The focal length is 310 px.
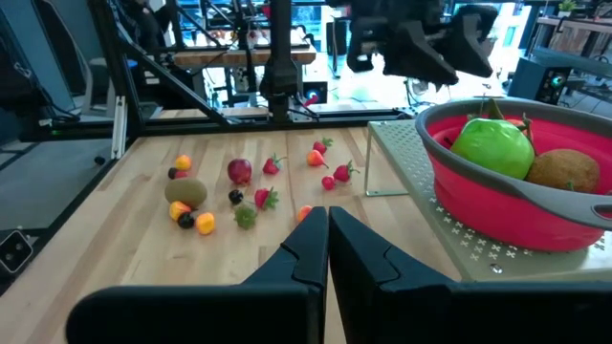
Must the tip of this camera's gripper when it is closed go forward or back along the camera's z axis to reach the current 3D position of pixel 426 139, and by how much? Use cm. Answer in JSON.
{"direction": "forward", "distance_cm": 15.1}

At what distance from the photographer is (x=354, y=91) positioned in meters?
3.50

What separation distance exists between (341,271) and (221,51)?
1.82 m

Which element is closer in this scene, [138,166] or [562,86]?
[138,166]

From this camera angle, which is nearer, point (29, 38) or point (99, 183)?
point (99, 183)

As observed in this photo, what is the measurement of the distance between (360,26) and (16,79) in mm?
808

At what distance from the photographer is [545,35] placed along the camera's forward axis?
3177 mm

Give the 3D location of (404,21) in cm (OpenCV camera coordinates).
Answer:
(10.1, -15.1, 31.2)

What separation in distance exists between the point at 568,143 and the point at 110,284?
1.831ft

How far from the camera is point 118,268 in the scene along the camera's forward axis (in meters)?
0.42

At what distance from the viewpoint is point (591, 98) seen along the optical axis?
9.673 feet

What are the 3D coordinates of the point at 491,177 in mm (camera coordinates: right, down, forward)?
(128, 4, 211)

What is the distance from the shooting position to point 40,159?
70.0 centimetres

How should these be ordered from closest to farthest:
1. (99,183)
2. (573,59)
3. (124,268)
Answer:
(124,268)
(99,183)
(573,59)

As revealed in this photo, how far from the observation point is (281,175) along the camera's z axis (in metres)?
0.62

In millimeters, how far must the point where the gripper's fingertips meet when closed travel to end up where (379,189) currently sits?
483

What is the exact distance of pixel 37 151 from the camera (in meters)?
0.73

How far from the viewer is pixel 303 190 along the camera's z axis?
1.884 feet

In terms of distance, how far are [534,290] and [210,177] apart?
24.31 inches

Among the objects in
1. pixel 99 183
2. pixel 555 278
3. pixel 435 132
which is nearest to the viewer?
pixel 555 278

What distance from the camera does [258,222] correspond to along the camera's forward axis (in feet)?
1.64

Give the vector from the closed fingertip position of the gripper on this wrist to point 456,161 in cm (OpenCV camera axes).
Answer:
(10.2, -2.6, 12.2)

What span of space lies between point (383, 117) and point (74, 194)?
28.60 inches

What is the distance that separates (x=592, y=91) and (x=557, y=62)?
505 millimetres

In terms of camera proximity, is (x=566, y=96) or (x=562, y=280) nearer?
(x=562, y=280)

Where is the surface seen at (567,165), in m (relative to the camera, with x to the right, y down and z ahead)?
(0.230, -0.005, 0.270)

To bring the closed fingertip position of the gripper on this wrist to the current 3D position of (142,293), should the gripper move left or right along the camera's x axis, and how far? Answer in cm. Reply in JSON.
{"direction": "left", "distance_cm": 2.9}
